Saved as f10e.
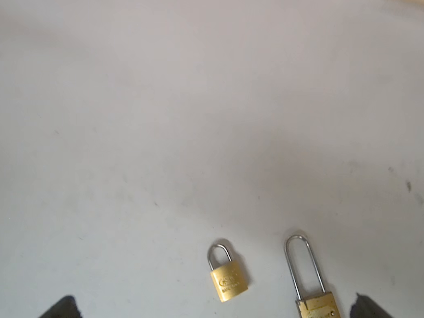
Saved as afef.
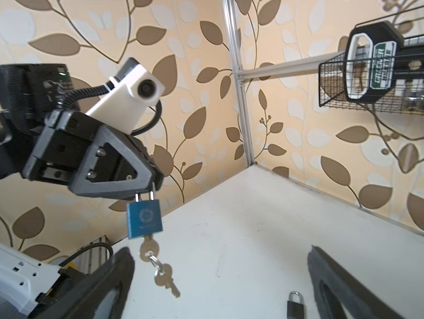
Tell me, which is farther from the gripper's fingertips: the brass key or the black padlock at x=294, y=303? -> The black padlock
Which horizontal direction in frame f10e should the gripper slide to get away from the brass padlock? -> Left
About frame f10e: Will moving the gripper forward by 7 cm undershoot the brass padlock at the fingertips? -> Yes
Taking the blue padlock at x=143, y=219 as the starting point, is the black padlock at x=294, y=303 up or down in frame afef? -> Down
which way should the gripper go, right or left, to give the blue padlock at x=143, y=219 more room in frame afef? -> Right
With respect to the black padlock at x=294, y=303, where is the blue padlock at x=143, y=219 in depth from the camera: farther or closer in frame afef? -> Closer
